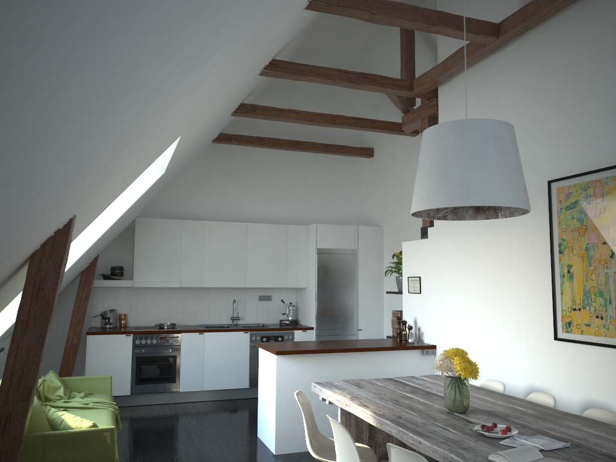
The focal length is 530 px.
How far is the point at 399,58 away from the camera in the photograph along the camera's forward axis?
7.15 m

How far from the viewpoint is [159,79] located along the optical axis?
6.22ft

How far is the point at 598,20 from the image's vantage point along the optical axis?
367cm

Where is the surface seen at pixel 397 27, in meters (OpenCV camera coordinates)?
(1.13, -2.57, 6.76)

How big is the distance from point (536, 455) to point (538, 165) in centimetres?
252

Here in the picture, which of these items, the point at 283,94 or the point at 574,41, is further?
the point at 283,94

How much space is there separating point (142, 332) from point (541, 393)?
186 inches

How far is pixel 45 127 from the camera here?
1310 mm

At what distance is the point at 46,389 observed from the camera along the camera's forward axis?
15.2ft

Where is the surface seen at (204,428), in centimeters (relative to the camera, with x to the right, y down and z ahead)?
(-109, 207, 561)

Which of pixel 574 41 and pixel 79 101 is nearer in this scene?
pixel 79 101

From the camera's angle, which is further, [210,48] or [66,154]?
[210,48]

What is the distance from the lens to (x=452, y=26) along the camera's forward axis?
4134 millimetres

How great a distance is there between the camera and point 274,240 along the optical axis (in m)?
7.60

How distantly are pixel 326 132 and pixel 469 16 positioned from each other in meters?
3.72

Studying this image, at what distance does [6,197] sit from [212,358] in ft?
18.6

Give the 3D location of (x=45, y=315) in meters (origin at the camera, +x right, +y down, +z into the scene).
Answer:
(-1.28, 0.41, 2.59)

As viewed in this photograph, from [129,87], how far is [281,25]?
7.16 feet

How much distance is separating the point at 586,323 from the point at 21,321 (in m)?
3.45

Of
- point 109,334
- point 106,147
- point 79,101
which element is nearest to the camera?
point 79,101

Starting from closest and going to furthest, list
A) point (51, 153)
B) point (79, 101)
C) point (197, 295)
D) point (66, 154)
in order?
point (79, 101) < point (51, 153) < point (66, 154) < point (197, 295)

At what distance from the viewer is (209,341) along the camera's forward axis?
22.6 feet

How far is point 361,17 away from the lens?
3966 mm
